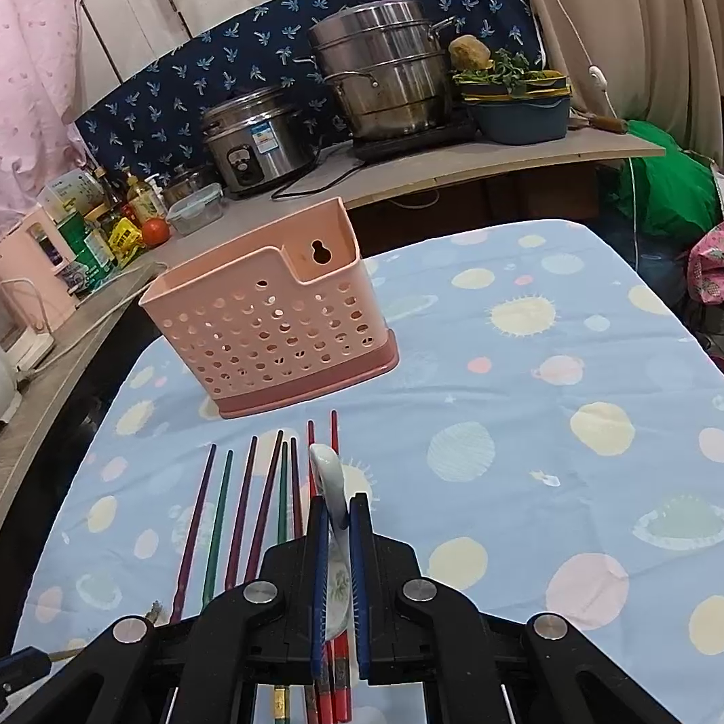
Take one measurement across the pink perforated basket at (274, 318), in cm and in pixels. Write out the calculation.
Physical size ≈ 15.8 cm
Edge pixels: (235, 238), (298, 401)
Size in pixels = √((298 - 235)² + (401 - 238)²) = 175 px
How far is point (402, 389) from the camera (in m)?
0.34
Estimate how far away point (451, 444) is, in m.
0.29
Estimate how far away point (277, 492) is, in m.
0.32
